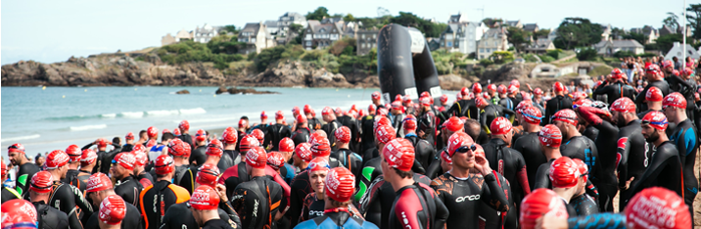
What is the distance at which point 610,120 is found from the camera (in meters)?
5.39

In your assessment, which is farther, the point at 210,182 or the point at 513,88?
the point at 513,88

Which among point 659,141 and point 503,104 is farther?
point 503,104

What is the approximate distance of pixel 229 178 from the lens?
5.06 meters

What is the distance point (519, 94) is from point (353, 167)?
31.5ft

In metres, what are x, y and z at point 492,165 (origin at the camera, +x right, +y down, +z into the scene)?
(1.44, 0.52, 4.81)

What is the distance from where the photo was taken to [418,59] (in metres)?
16.8

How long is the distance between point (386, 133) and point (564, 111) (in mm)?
1936

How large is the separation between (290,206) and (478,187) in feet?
6.42

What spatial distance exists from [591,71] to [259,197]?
6394 centimetres

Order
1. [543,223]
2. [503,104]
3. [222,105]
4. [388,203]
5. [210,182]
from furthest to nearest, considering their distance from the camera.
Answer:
[222,105]
[503,104]
[210,182]
[388,203]
[543,223]

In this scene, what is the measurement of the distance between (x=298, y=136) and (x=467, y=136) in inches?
218

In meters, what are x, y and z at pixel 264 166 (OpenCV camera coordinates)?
(-0.86, 0.52, 4.77)

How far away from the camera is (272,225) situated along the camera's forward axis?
4.78m

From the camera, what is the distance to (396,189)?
325cm

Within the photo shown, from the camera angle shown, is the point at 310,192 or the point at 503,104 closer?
the point at 310,192

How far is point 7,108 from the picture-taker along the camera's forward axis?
5459 centimetres

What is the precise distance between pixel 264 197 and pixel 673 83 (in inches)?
360

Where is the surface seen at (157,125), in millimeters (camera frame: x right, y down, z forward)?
(-12999, 757, 32062)

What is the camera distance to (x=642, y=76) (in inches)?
597

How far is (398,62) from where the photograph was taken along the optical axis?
14.8 meters

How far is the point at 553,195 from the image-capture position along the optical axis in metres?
2.02

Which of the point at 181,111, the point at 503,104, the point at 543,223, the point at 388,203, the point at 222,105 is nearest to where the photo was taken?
the point at 543,223
